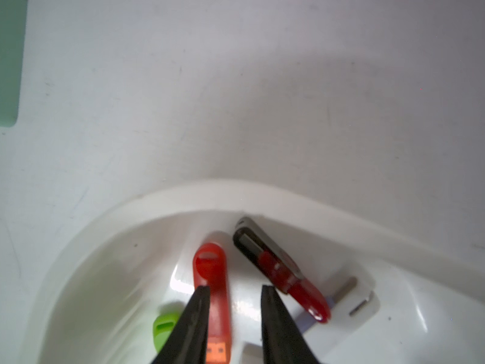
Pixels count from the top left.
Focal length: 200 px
Need the left-right offset of the green drive at [163, 327] wrt the fingertips. [millimetres]
37 millimetres left.
How far should the hand move laterally to line up with the red-and-black drive at [278, 268]? [millimetres]
22 millimetres right.
In gripper-forward terms, how far away is the red-and-black drive at [278, 268] from the tips? [millimetres]
7 millimetres.
on the wrist cam picture how far up or down is the orange USB drive at [211, 271] from where the fingers aim
[millimetres]
3 millimetres up.
Along the direction of approach, how far does the orange USB drive at [211, 271] lie ahead of the tips? [millimetres]
11 millimetres.
